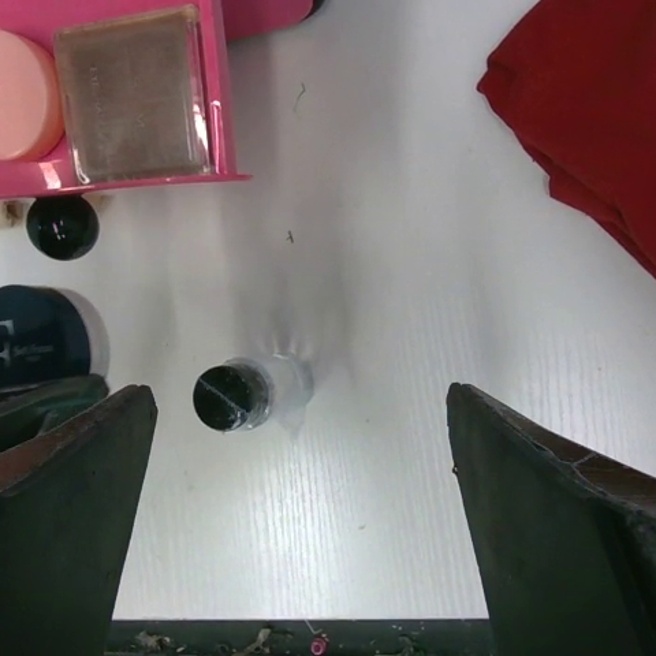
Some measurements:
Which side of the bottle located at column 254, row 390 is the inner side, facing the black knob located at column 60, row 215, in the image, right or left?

left

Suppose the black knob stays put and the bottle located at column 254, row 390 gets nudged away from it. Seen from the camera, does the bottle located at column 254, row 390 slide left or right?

right

